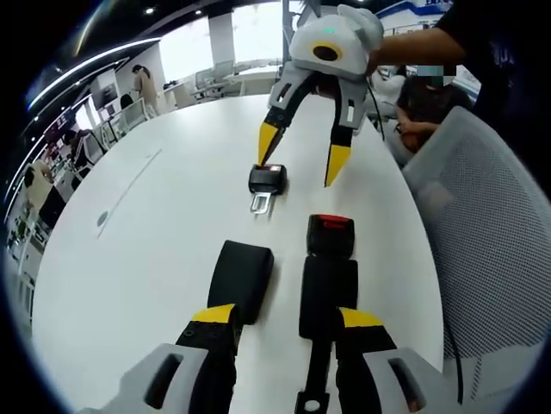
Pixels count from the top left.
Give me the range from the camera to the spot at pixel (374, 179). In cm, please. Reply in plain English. Along the camera's viewing axis, the spot at pixel (374, 179) is 27.6 cm out.
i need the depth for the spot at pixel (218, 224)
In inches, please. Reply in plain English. The z-distance from the camera to the spot at pixel (218, 224) is 9.2 in.
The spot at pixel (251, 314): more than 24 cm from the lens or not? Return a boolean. False
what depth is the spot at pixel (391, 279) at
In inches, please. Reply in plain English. Along the camera's viewing axis, the spot at pixel (391, 279) is 7.0 in out.
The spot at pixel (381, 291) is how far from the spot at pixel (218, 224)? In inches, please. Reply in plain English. The spot at pixel (218, 224) and the spot at pixel (381, 291) are 8.6 in apart.
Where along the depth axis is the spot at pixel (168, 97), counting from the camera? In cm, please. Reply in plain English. The spot at pixel (168, 97) lies at roughly 208.8 cm from the camera.
